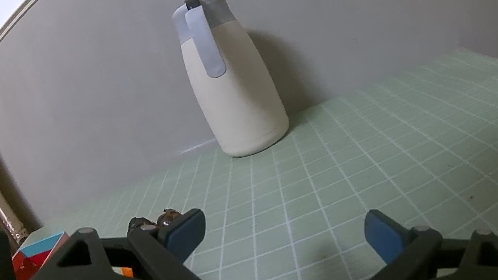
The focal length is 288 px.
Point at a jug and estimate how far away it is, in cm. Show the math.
Location: (231, 92)
Edge pixels: (192, 89), (261, 57)
Size in pixels = sqrt((261 - 192)^2 + (89 - 57)^2) = 76 px
True size ≈ 12.0 cm
Depth = focal length * true size / size in pixels = 288 * 12.0 / 76 = 45.5 cm
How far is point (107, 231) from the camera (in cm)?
41.0
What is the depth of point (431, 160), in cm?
26.6
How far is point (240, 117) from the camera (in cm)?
43.5
